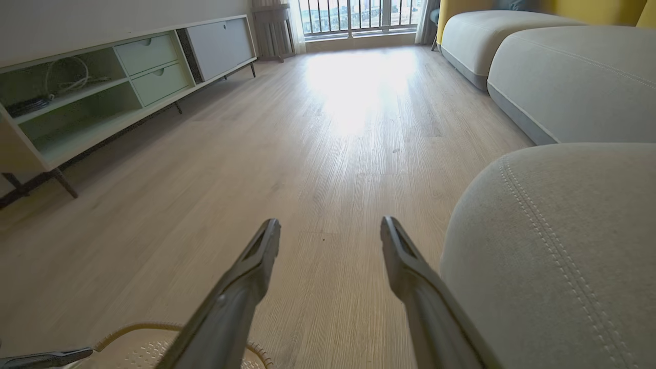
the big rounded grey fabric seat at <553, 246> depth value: 0.206 metres
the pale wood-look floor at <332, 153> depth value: 1.062 metres
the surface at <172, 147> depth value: 1.301 metres
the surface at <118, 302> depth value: 0.592 metres
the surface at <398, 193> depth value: 0.803 metres
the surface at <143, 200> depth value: 0.938 metres
